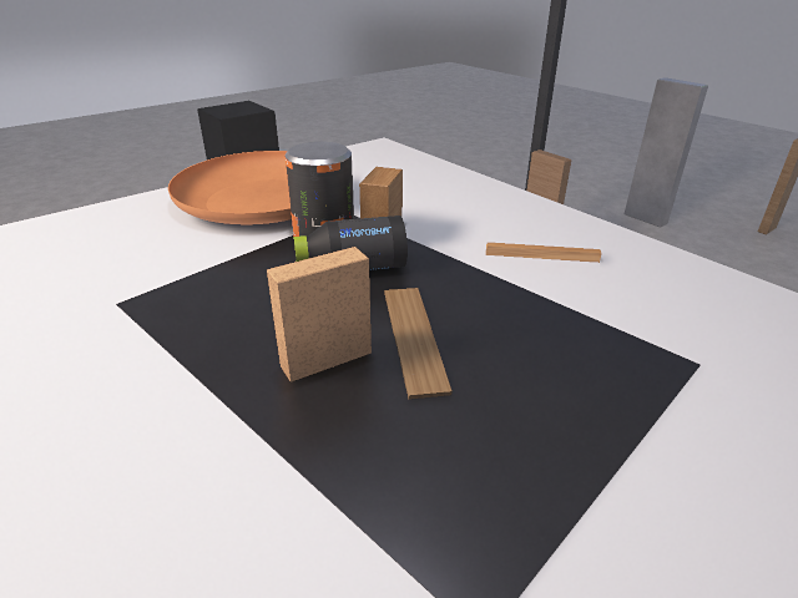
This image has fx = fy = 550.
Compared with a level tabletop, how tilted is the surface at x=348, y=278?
Around 90 deg
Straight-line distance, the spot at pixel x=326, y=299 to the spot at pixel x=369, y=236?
Around 0.159 metres
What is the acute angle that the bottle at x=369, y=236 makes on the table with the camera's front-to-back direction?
Around 78 deg
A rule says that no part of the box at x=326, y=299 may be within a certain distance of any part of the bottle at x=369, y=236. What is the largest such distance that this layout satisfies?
Around 0.104 metres
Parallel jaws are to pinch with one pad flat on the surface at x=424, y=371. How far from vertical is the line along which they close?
Around 0 deg
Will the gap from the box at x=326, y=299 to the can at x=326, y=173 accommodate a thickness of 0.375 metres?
No
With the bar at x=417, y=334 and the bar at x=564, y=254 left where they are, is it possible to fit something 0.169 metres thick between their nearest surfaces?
No
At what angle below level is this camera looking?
Around 33 deg
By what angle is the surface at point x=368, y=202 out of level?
Around 90 deg
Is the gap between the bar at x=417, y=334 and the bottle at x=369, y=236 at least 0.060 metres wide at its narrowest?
No
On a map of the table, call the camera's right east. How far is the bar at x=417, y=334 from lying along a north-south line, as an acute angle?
Around 8 deg
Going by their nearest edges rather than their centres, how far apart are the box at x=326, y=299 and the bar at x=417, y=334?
Around 0.023 metres
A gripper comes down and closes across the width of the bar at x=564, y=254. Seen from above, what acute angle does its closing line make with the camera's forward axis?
Around 7 deg
